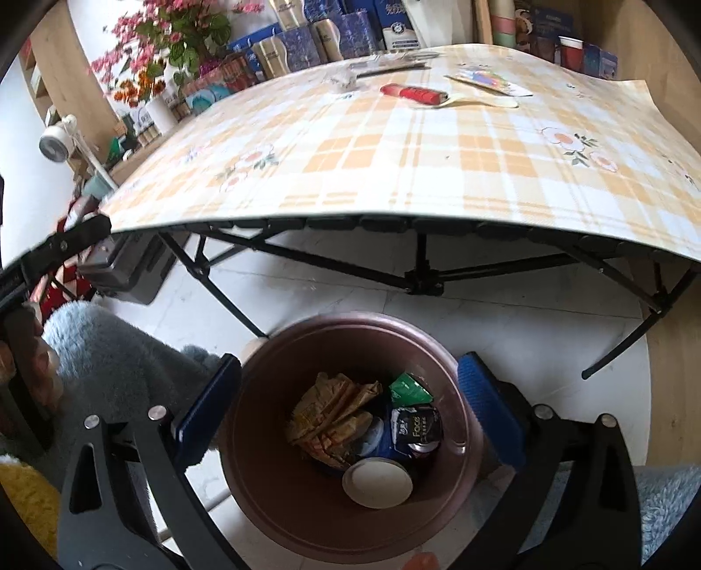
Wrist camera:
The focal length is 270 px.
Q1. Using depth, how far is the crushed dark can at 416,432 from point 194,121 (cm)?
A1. The distance separating the crushed dark can at 416,432 and point 194,121 is roughly 78.9 centimetres.

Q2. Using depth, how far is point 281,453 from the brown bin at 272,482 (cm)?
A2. The distance separating point 281,453 and the brown bin at 272,482 is roughly 5.0 centimetres.

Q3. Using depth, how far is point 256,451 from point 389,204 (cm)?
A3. The distance separating point 256,451 and point 389,204 is roughly 29.8 centimetres.

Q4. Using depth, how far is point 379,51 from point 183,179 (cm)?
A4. The distance separating point 379,51 and point 183,179 is roughly 74.9 centimetres.

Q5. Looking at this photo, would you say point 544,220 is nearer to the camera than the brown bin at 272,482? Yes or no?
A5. Yes.

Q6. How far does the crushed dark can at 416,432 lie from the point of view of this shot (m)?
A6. Measured from the camera, the crushed dark can at 416,432 is 0.298 metres away.

